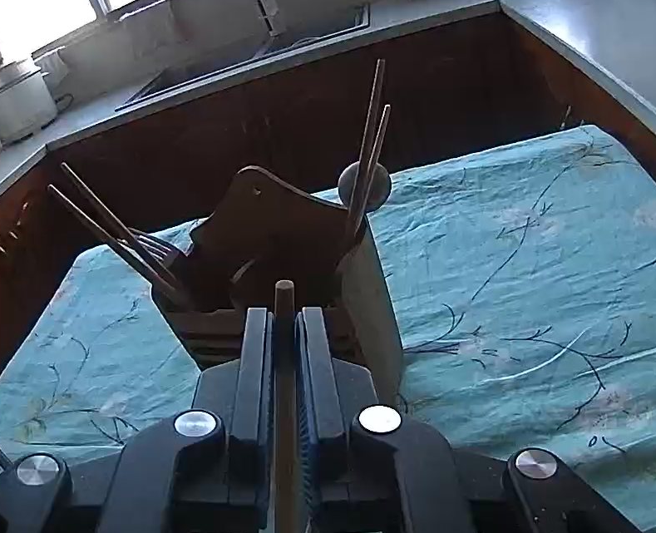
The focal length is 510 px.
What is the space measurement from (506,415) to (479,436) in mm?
25

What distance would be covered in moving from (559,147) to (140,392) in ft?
1.77

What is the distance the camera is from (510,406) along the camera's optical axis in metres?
0.34

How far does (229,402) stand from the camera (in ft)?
0.30

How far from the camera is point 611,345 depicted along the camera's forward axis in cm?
34.3

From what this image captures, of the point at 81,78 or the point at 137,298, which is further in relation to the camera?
the point at 81,78

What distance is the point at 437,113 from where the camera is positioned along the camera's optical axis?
1.29 m

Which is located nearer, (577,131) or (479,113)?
(577,131)

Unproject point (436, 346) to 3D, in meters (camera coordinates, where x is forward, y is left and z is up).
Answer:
(0.410, -0.089, -0.066)

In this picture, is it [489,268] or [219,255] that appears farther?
[489,268]

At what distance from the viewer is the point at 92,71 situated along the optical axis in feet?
5.98

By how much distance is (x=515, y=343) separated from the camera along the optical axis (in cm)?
38.3

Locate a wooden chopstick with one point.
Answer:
(286, 418)

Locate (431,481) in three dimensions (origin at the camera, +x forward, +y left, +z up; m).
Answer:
(0.069, -0.015, -0.031)

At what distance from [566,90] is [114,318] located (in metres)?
0.82

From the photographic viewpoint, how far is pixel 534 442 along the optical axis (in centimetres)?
31.0

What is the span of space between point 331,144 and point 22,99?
1235 mm

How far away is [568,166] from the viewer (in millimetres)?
538
